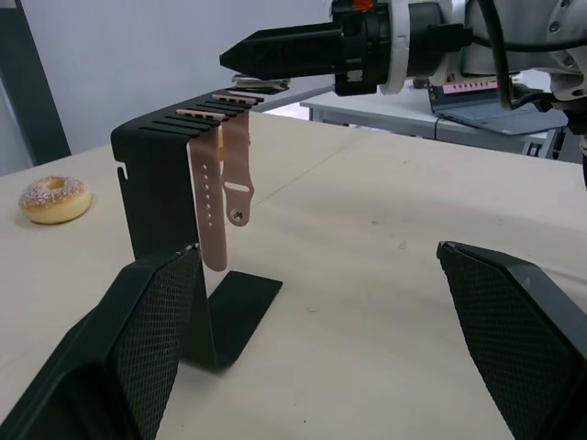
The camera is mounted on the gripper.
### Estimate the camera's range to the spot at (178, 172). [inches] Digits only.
6.7

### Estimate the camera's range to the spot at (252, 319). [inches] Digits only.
11.2

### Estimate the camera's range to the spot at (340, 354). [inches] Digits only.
10.2

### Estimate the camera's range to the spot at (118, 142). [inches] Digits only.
6.9

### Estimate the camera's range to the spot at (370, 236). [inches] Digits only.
15.6

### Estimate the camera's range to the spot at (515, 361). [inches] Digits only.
2.7

